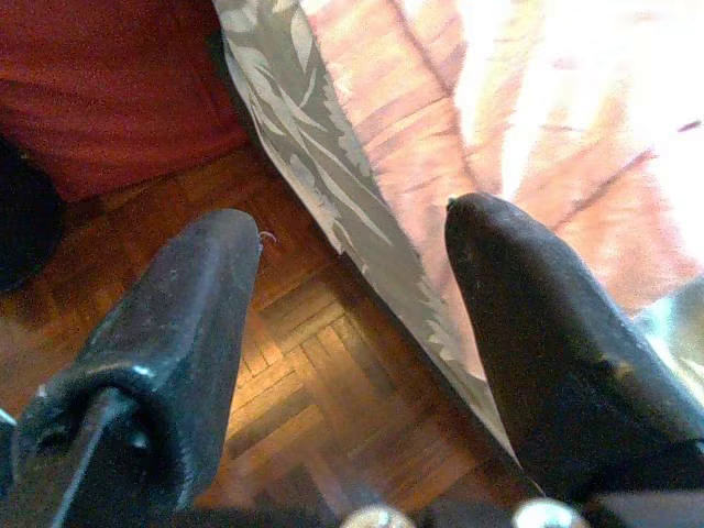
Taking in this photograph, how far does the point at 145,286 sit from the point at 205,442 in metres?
0.025

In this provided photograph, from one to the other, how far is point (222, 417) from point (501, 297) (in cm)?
5.1

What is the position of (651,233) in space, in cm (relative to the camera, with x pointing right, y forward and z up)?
(10.0, 14.2, 0.8)

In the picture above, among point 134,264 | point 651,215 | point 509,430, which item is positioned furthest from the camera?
point 134,264

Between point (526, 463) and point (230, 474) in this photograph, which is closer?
point (526, 463)

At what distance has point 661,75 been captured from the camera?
0.152 meters

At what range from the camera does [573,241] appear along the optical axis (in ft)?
0.521

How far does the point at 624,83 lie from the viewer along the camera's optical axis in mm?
157

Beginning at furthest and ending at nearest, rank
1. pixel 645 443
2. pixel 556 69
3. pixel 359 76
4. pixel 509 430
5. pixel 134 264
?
pixel 134 264, pixel 359 76, pixel 556 69, pixel 509 430, pixel 645 443

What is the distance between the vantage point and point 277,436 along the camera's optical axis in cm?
55.6

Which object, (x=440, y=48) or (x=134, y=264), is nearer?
(x=440, y=48)

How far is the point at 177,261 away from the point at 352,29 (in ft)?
0.666

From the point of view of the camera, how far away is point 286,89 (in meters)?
0.328

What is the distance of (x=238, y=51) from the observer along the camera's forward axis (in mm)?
377

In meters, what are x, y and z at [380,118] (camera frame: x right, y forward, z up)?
(0.016, 0.219, 0.071)

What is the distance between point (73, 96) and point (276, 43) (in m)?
0.395

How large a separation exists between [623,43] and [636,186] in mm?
57

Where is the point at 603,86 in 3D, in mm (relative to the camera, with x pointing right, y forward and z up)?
(95, 160, 64)

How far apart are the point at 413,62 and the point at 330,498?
48.8cm

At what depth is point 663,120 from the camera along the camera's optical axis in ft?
0.483

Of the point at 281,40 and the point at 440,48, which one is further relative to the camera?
the point at 281,40

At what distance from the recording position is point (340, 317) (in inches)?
24.03

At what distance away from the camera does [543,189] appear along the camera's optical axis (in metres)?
0.168
